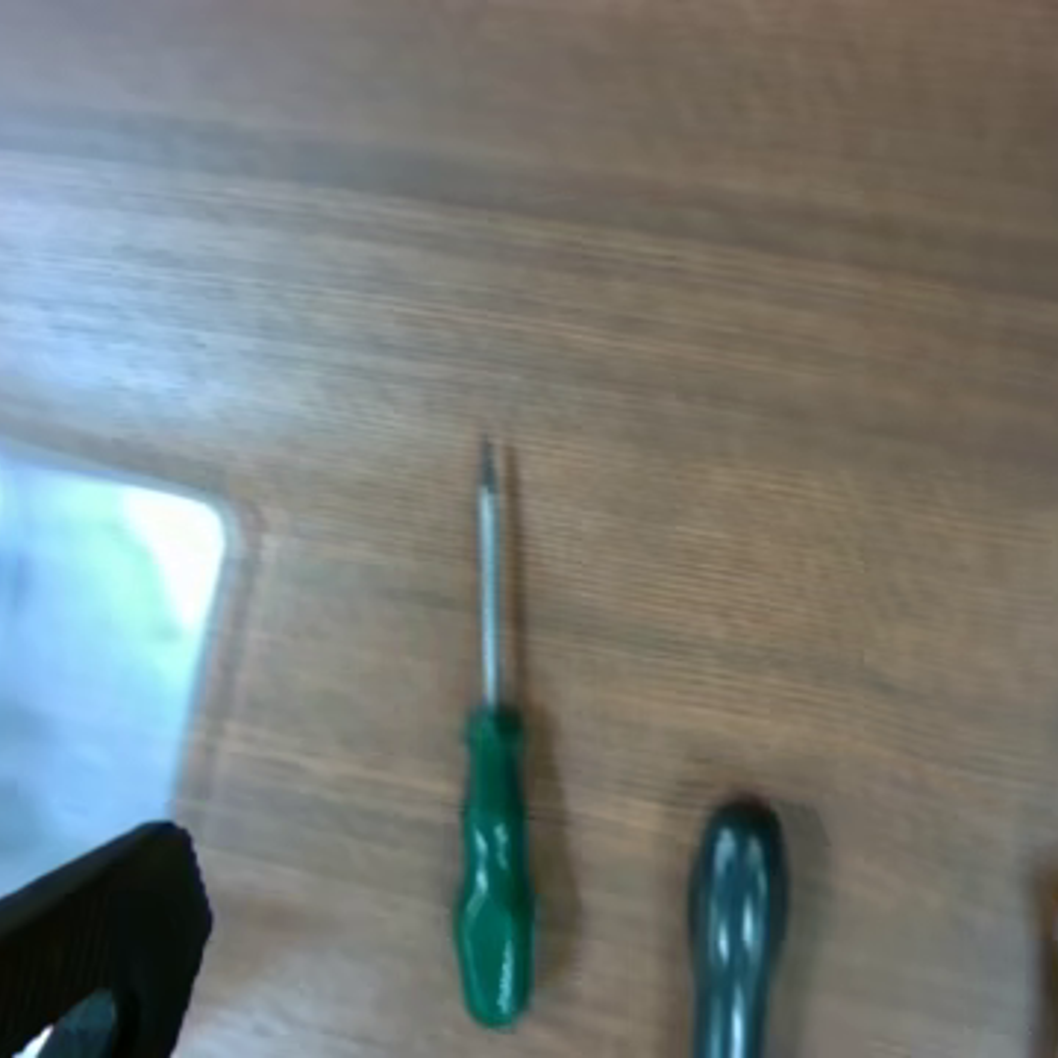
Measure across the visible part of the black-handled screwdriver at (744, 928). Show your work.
Actual span ~ 2.0 cm
Endpoints: (692, 928), (783, 928)
Span in pixels = 783 - 692 = 91 px
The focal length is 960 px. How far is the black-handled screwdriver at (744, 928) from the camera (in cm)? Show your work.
Depth = focal length * actual span / span in pixels = 960 * 2.0 / 91 = 21.1 cm
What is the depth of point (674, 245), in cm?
23.6
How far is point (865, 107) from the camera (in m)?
0.234
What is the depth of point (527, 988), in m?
0.220
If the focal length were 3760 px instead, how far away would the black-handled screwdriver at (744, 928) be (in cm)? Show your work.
Depth = focal length * actual span / span in pixels = 3760 * 2.0 / 91 = 82.6 cm
